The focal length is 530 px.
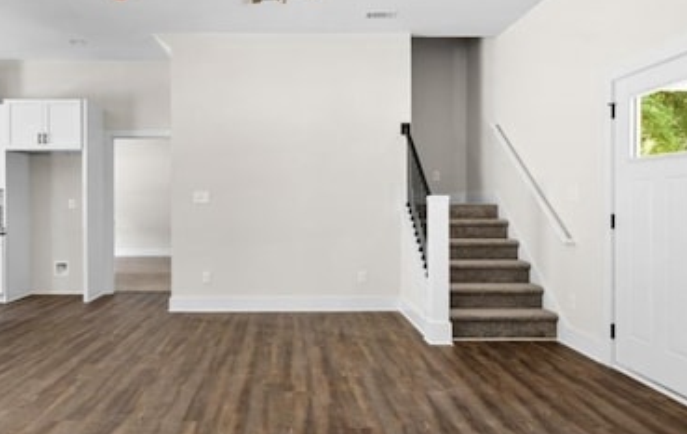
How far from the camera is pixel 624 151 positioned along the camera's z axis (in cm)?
418

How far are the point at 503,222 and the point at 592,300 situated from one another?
174 cm

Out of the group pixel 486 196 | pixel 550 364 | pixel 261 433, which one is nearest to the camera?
pixel 261 433

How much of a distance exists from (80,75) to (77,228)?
211 cm

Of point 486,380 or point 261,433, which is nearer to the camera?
point 261,433

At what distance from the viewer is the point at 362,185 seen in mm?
6190

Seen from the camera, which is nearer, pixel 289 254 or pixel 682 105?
pixel 682 105

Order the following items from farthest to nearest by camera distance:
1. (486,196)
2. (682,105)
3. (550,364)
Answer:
(486,196)
(550,364)
(682,105)

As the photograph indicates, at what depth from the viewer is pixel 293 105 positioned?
6062 mm

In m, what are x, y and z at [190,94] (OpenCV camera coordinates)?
(-1.77, -1.42, 5.91)

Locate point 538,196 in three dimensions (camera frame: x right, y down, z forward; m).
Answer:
(1.85, -0.22, 5.36)

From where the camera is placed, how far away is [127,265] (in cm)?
1003

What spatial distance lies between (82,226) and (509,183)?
5414mm

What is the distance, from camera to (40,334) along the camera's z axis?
491cm

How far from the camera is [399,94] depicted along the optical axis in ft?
20.2

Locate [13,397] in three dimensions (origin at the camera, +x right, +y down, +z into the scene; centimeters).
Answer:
(-213, 116, 331)

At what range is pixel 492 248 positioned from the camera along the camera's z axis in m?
5.89

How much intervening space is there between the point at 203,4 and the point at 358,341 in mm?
3468

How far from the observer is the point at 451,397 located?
141 inches

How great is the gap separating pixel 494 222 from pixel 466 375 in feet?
8.26

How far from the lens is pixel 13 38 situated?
18.9ft

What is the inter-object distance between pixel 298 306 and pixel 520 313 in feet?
7.65

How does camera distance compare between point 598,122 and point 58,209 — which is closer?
point 598,122
